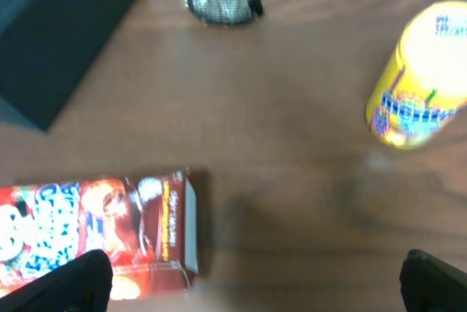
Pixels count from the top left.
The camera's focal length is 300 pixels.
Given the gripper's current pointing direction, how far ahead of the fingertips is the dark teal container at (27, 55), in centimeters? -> 15.4 cm
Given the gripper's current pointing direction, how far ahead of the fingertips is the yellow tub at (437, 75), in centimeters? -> 10.2 cm
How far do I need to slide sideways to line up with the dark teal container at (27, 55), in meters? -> 0.166 m to the left
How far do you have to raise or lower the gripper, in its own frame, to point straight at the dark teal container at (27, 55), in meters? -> 0.054 m up
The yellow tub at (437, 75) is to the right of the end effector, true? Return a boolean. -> true
